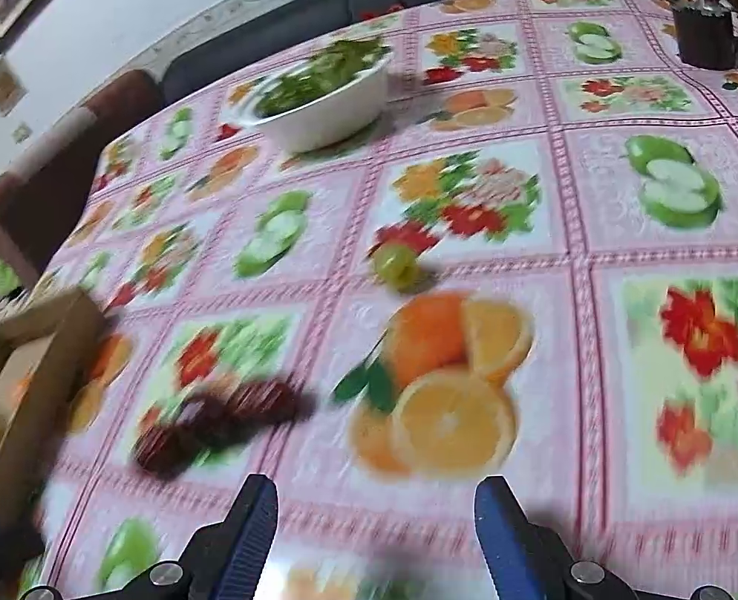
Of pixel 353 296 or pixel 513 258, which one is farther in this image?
pixel 353 296

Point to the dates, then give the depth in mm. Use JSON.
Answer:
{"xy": [220, 420], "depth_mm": 183}

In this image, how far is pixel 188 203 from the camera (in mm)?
412

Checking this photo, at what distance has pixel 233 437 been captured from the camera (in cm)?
19.2

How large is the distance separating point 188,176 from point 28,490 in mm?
361

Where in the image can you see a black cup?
(704, 34)

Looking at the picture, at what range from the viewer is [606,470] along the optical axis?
12.3 cm

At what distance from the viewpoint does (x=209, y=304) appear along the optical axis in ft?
0.906

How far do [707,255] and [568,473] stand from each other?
0.390 ft

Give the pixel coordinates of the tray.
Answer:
(49, 346)

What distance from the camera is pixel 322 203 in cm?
30.3

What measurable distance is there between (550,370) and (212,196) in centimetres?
34.0

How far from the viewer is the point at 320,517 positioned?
0.149 m

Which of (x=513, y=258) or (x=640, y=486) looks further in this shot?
(x=513, y=258)

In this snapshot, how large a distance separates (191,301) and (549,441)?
23.7cm

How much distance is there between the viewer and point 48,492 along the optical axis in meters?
0.216

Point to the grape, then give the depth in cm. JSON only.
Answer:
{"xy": [394, 266], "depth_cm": 20.7}

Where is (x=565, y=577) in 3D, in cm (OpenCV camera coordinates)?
(3.7, 5.1, 6.8)

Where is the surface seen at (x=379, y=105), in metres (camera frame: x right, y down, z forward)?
(0.008, -0.161, 0.353)

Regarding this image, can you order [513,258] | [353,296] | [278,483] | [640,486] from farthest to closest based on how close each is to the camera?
[353,296], [513,258], [278,483], [640,486]

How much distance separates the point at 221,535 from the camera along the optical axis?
0.277 ft
